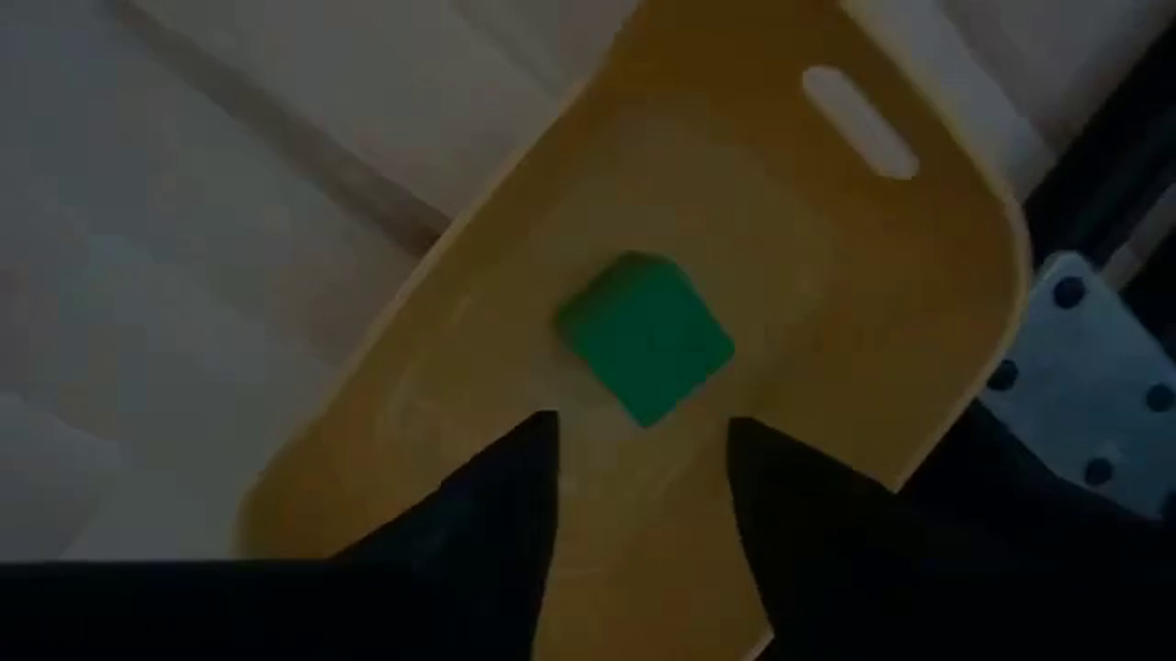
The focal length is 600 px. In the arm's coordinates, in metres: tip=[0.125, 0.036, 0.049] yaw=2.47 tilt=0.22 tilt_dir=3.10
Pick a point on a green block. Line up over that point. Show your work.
Green block: pixel (644, 335)
Where the gripper would land: (612, 381)
Gap right in the image ≈ 0.008 m
Gap up in the image ≈ 0.011 m
Image right, in the arm's axes = (cos(yaw), sin(yaw)) = (cos(2.47), sin(2.47)) = (-0.783, 0.622)
Image up, in the arm's axes = (-sin(yaw), cos(yaw)) = (-0.622, -0.783)
Move = gap right × image right + gap up × image up = 0.008 × (-0.783, 0.622) + 0.011 × (-0.622, -0.783) = (-0.013, -0.004) m
Target = tip + move = (0.125, 0.036) + (-0.013, -0.004) = (0.112, 0.032) m
Length of the move = √((-0.013)² + (-0.004)²) = 0.014 m
Lined up before the move (within 0.02 m)? 0.014 < 0.02, so yes
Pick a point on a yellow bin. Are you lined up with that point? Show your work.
Yellow bin: pixel (919, 241)
Where the gripper would land: (612, 381)
Gap right in the image ≈ 0.076 m
Gap up in the image ≈ 0.033 m
Image right, in the arm's axes = (cos(yaw), sin(yaw)) = (cos(2.47), sin(2.47)) = (-0.783, 0.622)
Image up, in the arm's axes = (-sin(yaw), cos(yaw)) = (-0.622, -0.783)
Move = gap right × image right + gap up × image up = 0.076 × (-0.783, 0.622) + 0.033 × (-0.622, -0.783) = (-0.080, 0.021) m
Target = tip + move = (0.125, 0.036) + (-0.080, 0.021) = (0.045, 0.057) m
Length of the move = √((-0.080)² + 0.021²) = 0.083 m
Lined up (within 0.02 m)? 0.083 ≥ 0.02, so no
